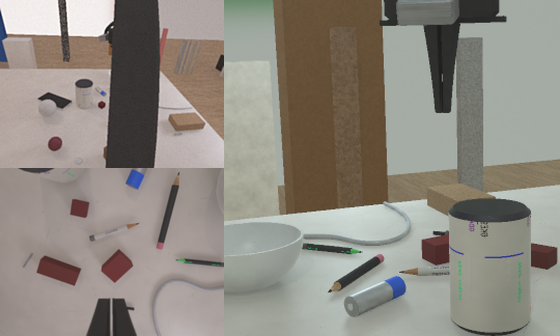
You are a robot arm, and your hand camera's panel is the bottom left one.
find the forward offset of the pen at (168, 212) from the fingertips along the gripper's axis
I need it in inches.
Approximately 6.8 in.
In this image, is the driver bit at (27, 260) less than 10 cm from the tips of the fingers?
No
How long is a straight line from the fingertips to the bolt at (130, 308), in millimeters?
Approximately 227 mm.
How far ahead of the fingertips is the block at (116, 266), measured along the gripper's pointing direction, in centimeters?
16.1 cm forward.
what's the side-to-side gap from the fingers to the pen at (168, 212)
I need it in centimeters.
9.0 cm right, approximately.
